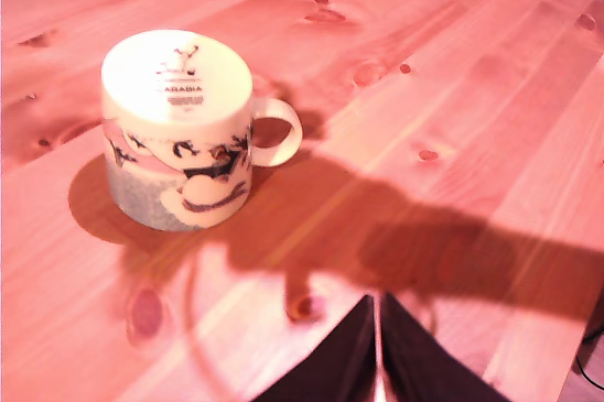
How wide must the gripper open to fit around the cup @ <182, 129> in m? Number only.
0.106
Estimate depth: the cup @ <182, 129>. I need it in m. Number only.
0.238
